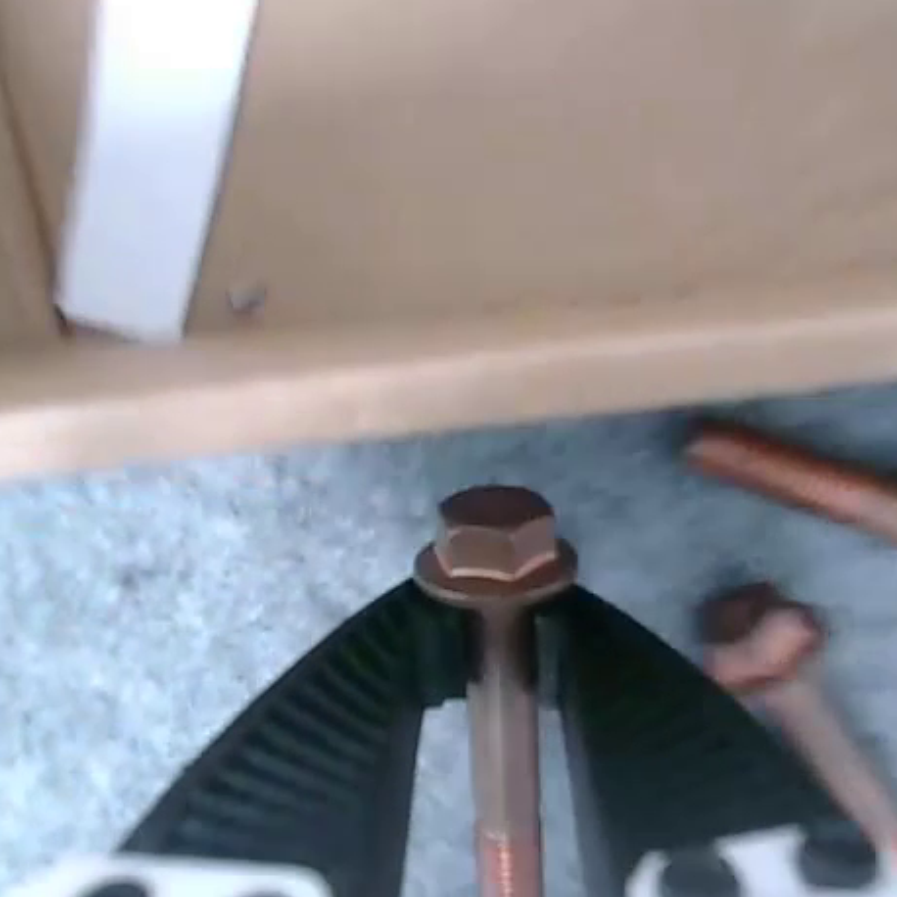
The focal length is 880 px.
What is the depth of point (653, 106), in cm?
12.4
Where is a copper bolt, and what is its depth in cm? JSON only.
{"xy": [494, 549], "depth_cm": 10.8}
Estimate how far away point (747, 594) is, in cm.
13.2
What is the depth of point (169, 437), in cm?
6.7
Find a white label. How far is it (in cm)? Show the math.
Position in the image: (155, 149)
Edge pixels: (77, 139), (224, 162)
Apparent size = √((224 - 77)² + (162 - 139)²) = 149 px
True size ≈ 2.1 cm
Distance from the camera = focal length × true size / apparent size = 880 × 2.1 / 149 = 12.4 cm
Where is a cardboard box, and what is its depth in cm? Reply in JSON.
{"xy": [506, 375], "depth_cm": 6.6}
